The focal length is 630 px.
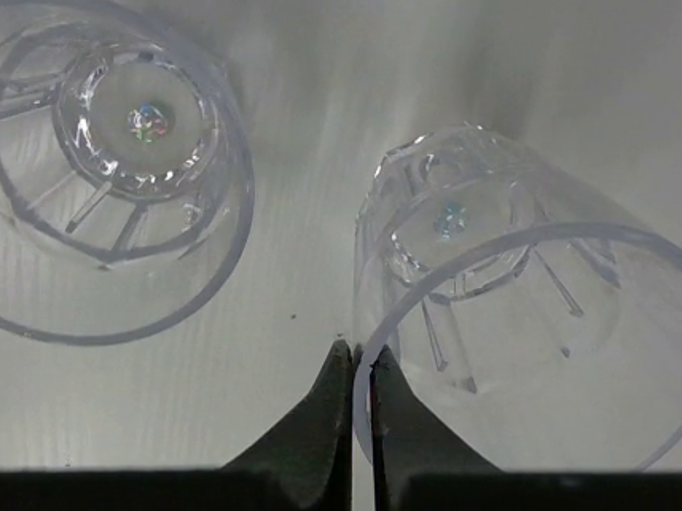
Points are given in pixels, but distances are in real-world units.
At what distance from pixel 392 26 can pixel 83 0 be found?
0.103 meters

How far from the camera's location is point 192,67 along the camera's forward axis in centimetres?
21.9

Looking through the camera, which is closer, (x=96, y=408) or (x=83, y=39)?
(x=83, y=39)

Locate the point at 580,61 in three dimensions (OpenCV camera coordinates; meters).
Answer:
(0.090, -0.072, 0.229)

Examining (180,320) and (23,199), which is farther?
(180,320)

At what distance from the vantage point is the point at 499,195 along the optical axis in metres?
0.235

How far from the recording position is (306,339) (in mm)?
264

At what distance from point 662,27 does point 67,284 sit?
246 mm

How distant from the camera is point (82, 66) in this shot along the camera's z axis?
8.52 inches

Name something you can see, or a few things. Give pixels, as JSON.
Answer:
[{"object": "end clear cup", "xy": [540, 308]}]

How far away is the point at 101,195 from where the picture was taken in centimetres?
23.3

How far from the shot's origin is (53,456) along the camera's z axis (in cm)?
27.5

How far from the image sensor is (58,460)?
27.7cm

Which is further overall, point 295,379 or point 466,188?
point 295,379

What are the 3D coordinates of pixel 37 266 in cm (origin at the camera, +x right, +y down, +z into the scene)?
(-11.5, 0.4, 24.2)

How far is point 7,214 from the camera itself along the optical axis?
0.233 m

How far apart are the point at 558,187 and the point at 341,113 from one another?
9.0 centimetres

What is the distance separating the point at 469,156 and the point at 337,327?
0.291ft
